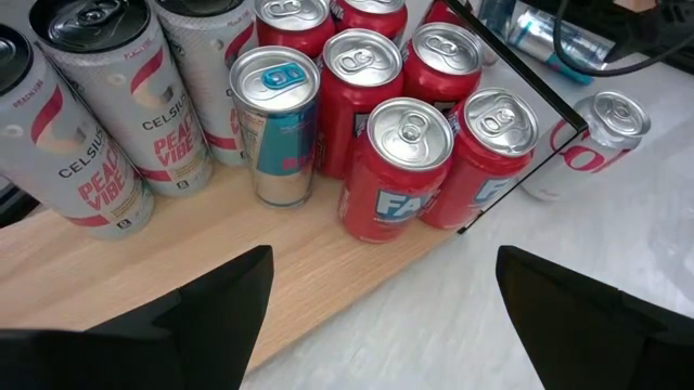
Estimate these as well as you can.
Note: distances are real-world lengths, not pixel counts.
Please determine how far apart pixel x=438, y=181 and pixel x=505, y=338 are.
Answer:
I get 20.3 centimeters.
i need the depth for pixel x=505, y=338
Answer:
I'd say 33.0 centimeters.
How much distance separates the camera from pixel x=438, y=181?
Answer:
About 21.9 centimeters from the camera.
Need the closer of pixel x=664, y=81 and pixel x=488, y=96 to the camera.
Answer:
Pixel x=488, y=96 is closer.
